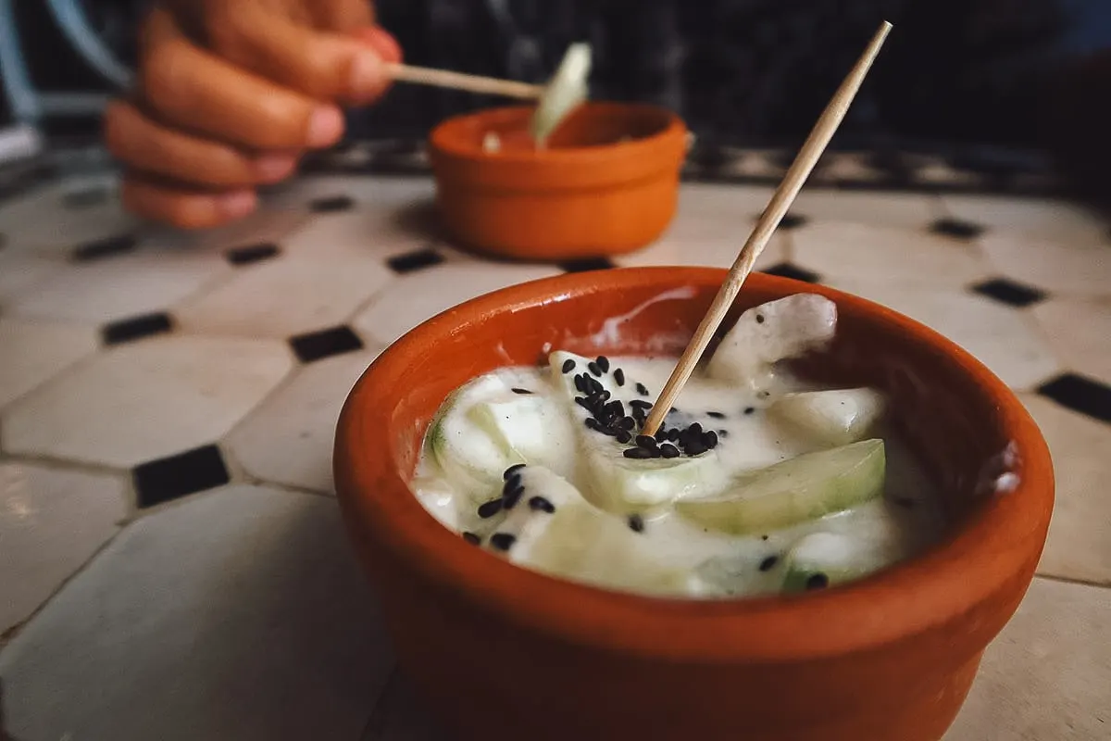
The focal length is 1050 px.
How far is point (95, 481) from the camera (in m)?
0.245
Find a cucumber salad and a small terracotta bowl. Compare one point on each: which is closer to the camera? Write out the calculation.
Cucumber salad: pixel (683, 480), depth ~ 16.8 cm
Small terracotta bowl: pixel (560, 180), depth ~ 34.9 cm
Comparison: 16.8 < 34.9
Closer to the camera: cucumber salad
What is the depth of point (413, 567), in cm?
14.0
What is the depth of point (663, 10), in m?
0.517
